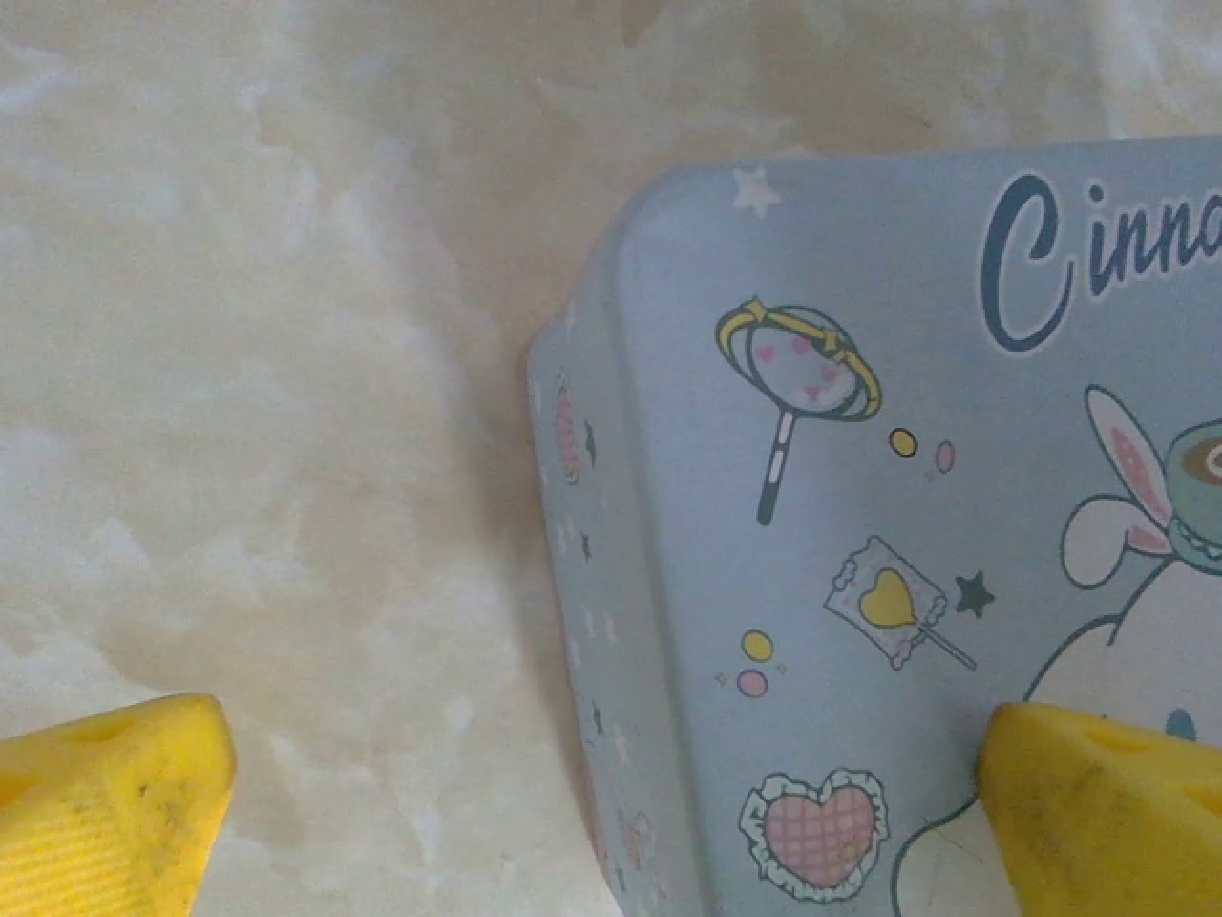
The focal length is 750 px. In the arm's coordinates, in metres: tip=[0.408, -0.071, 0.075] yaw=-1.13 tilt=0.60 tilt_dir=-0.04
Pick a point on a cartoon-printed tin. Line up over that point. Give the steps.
Cartoon-printed tin: at (875, 415)
Going straight down, the gripper lands at: (512, 652)
Offset right in the picture ≈ 0.030 m
Offset up in the picture ≈ 0.040 m
Picture right, in the arm's axes = (cos(yaw), sin(yaw)) = (cos(-1.13), sin(-1.13)) = (0.427, -0.904)
Picture up, in the arm's axes = (-sin(yaw), cos(yaw)) = (0.904, 0.427)
Move = offset right × picture right + offset up × picture up = 0.030 × (0.427, -0.904) + 0.040 × (0.904, 0.427) = (0.049, -0.010) m
New position = tip + move = (0.408, -0.071) + (0.049, -0.010) = (0.457, -0.081) m
Distance to move = √(0.049² + (-0.010)²) = 0.050 m
Lined up before the move (within 0.02 m)? 0.050 ≥ 0.02, so no
